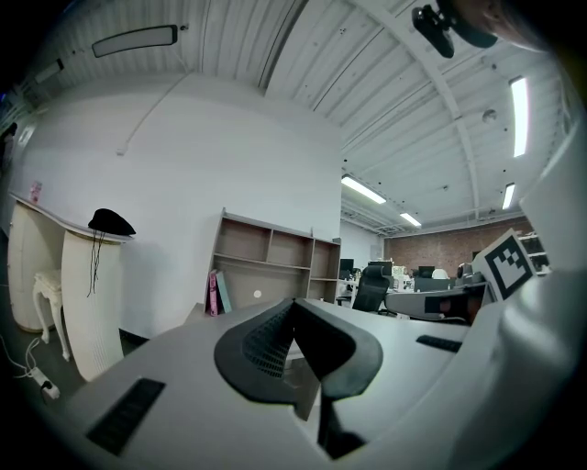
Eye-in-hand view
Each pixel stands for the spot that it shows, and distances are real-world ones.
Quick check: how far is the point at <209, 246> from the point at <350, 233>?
roughly 180.0 inches
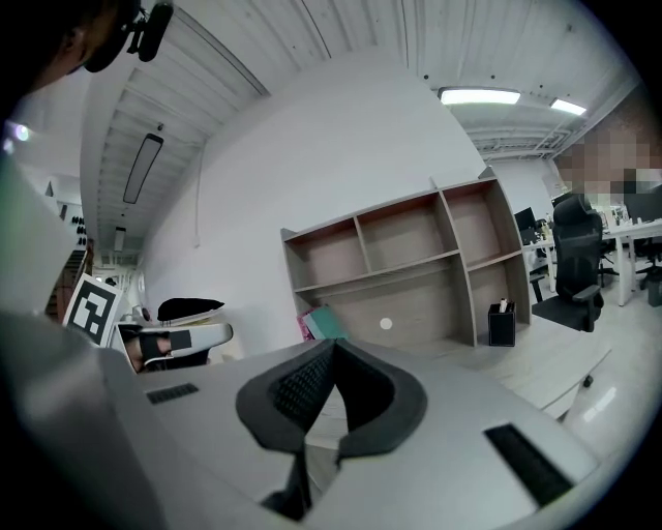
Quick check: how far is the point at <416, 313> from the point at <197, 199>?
roughly 74.9 inches
